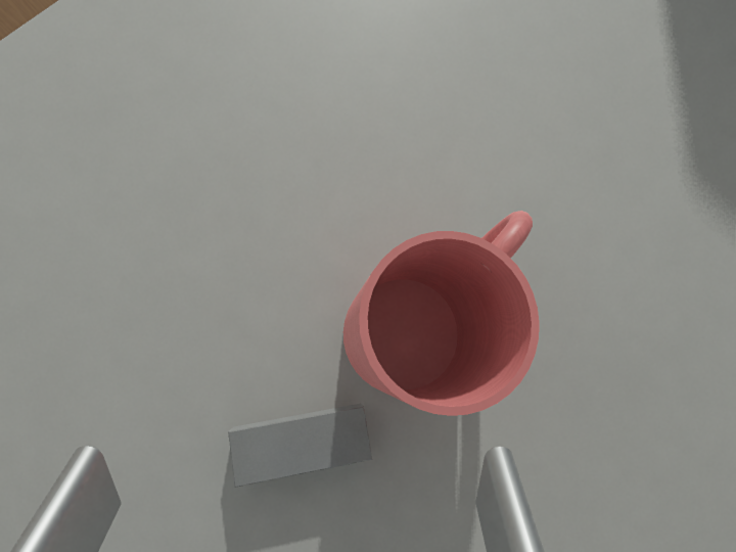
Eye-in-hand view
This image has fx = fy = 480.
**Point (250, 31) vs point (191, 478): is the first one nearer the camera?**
No.

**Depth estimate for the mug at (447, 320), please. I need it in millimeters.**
Approximately 268 mm.

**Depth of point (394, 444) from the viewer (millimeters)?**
That's 258 mm.

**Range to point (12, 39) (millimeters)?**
It's roughly 272 mm from the lens.

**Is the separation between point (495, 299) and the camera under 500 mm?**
Yes.

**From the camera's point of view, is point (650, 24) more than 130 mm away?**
Yes.

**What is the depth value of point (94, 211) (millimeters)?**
That's 261 mm.

